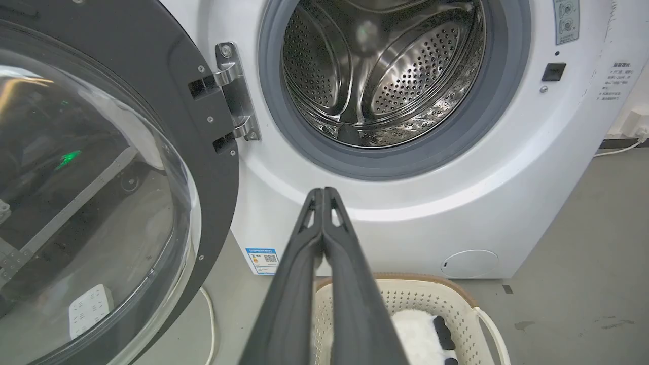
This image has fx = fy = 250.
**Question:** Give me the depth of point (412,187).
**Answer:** 428 mm

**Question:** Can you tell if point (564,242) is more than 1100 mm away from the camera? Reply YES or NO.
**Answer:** NO

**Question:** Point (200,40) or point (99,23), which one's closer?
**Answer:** Point (99,23)

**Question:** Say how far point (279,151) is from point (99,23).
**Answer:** 259 mm

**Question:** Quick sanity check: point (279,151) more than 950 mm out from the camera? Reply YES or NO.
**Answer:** NO

